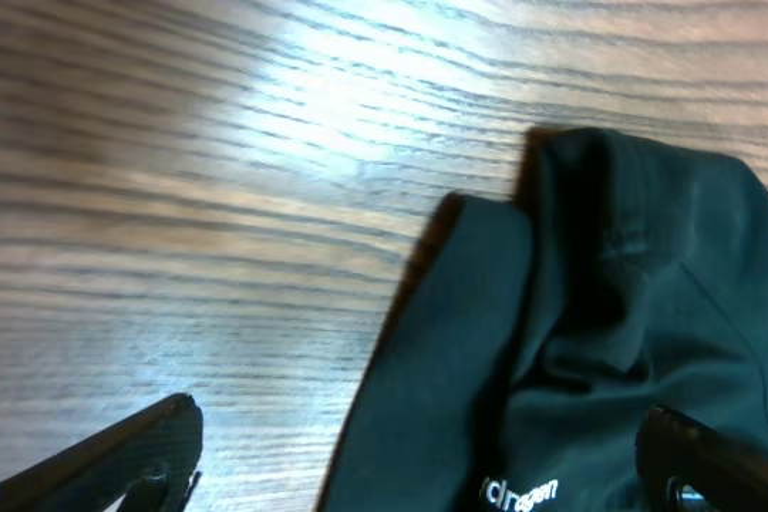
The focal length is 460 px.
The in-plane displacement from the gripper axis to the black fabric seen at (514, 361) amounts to 0.033 m right and 0.032 m down.
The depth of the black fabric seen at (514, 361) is 0.163 m.
